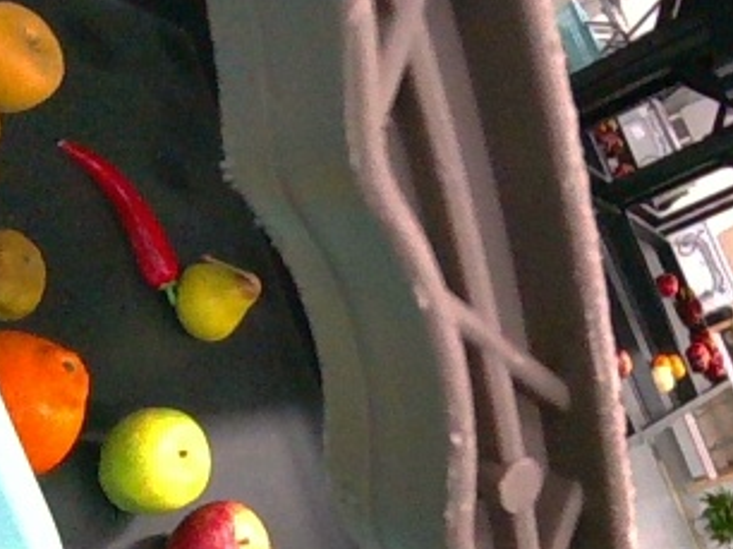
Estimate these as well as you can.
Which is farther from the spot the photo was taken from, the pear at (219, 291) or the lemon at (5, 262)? the pear
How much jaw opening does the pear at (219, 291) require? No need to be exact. 7 cm
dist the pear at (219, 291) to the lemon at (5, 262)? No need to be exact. 23 cm
